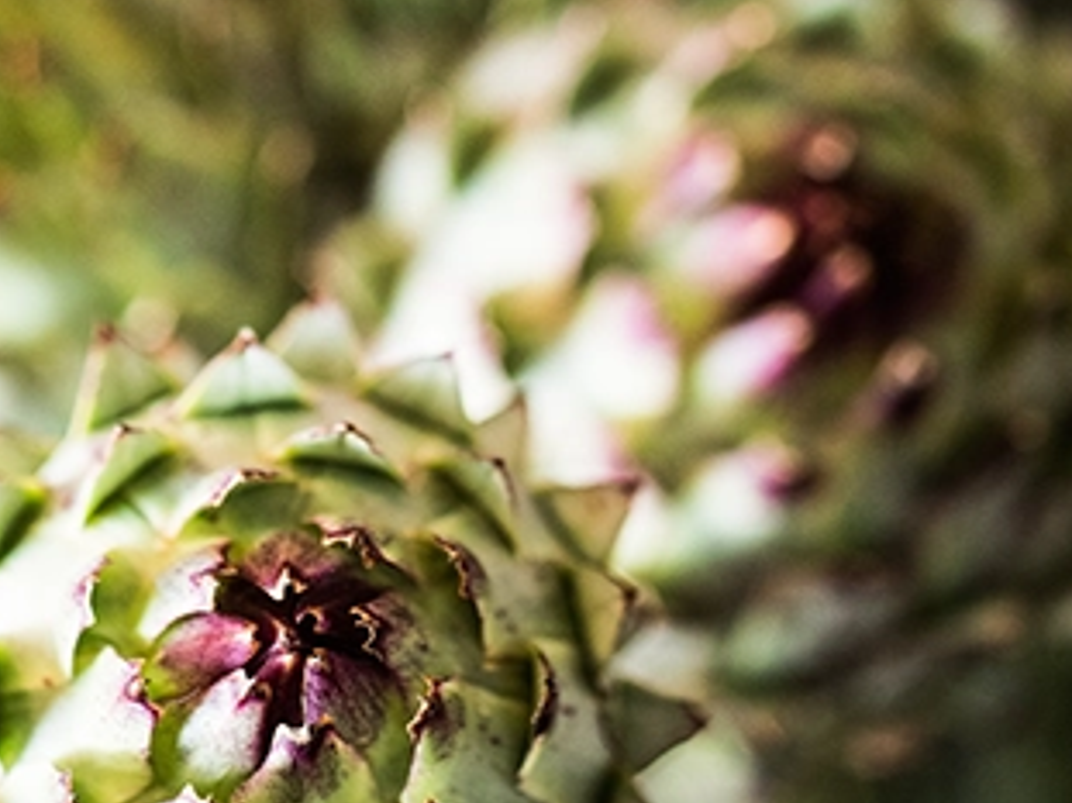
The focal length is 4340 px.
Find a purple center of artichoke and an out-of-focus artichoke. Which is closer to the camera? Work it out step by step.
Purple center of artichoke: pixel (294, 642), depth ~ 37.3 cm
Out-of-focus artichoke: pixel (791, 301), depth ~ 44.6 cm
Comparison: 37.3 < 44.6
Closer to the camera: purple center of artichoke
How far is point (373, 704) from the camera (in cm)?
37.2
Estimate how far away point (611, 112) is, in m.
0.472
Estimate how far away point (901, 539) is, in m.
0.448
